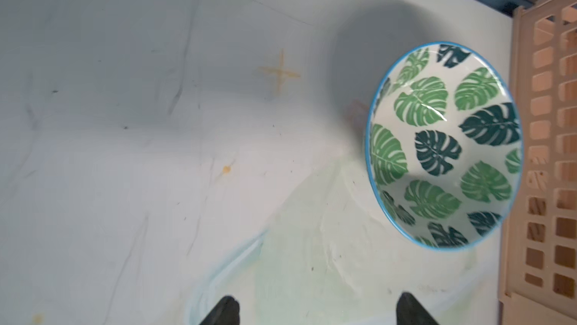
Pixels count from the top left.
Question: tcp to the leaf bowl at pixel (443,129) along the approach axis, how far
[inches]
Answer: 5.2 in

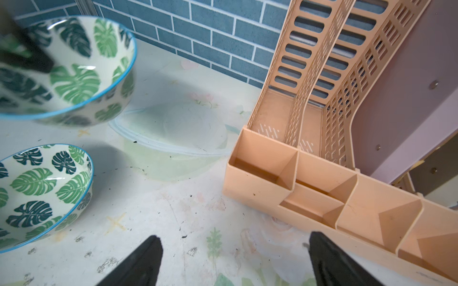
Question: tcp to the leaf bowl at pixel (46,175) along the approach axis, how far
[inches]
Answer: 4.6 in

